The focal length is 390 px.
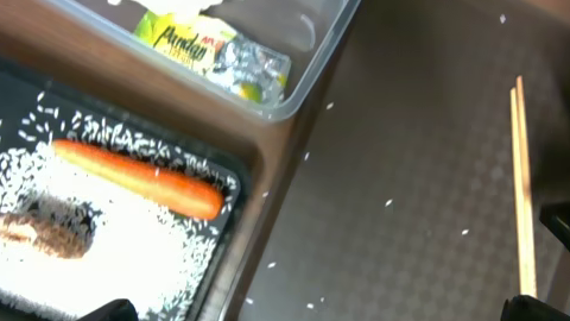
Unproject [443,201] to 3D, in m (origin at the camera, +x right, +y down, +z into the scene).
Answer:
(0.148, 0.038, 0.345)

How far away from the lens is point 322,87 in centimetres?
34.8

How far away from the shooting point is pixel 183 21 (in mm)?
332

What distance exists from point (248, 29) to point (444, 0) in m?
0.187

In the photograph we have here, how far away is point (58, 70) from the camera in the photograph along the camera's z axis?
34.2 centimetres

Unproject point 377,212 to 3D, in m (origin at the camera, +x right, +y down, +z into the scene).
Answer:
(0.084, 0.047, 0.341)

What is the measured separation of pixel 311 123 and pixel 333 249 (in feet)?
0.372

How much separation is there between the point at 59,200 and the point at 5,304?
0.306ft

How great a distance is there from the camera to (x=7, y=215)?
1.013ft

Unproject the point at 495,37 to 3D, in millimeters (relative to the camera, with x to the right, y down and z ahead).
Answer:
(204, -119, 360)

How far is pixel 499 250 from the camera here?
34.3 cm

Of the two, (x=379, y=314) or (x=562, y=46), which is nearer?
(x=379, y=314)

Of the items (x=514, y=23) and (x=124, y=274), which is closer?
(x=124, y=274)

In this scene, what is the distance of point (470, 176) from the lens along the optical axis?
1.141 feet

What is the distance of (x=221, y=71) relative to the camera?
327 millimetres

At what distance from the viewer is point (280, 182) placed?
340 millimetres

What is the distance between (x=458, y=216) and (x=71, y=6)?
0.384 m

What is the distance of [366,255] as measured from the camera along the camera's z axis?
13.31 inches

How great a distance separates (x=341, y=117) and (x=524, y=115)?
180 millimetres

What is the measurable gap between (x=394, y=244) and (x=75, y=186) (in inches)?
10.87

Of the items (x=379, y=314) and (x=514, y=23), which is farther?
(x=514, y=23)
